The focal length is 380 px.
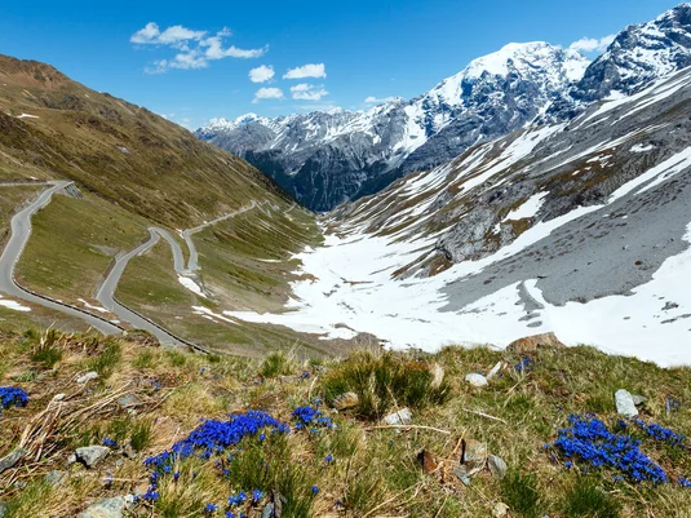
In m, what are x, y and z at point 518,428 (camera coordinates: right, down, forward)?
(2.69, 2.64, 5.89)

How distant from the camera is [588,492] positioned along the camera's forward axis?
414 cm

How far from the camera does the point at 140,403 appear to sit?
5.39 meters

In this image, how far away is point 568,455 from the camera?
17.3 feet

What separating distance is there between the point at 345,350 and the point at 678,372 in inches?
1832

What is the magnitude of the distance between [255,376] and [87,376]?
3.02 metres

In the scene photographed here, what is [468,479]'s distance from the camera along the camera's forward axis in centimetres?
453

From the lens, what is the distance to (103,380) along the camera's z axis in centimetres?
622

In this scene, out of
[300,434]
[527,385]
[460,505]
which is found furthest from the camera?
[527,385]

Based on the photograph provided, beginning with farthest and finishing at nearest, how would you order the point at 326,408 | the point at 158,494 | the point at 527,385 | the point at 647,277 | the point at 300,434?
the point at 647,277 > the point at 527,385 > the point at 326,408 > the point at 300,434 > the point at 158,494

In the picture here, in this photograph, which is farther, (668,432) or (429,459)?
(668,432)

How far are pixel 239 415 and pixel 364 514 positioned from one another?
2.30m

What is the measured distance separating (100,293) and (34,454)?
62398 mm

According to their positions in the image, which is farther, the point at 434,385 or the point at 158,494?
the point at 434,385

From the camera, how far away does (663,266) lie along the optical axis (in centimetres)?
5116

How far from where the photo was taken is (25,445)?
3.79 metres

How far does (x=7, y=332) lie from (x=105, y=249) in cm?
7889

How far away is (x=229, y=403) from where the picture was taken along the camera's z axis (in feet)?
20.3

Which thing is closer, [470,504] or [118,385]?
[470,504]

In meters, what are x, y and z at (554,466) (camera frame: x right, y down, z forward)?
(2.78, 2.77, 5.04)

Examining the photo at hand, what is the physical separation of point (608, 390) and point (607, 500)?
3607 millimetres

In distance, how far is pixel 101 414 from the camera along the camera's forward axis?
4.92 metres

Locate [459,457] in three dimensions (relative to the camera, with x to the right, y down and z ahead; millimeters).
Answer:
(1481, 2598, 4943)
